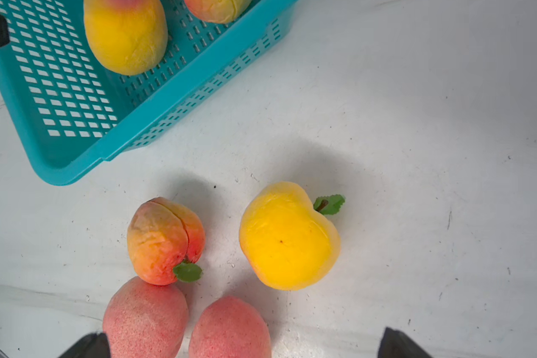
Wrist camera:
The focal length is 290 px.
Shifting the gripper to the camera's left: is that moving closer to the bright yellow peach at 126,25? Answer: yes
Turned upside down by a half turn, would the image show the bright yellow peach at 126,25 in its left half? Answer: no
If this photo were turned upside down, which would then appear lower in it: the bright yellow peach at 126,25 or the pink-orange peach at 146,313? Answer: the bright yellow peach
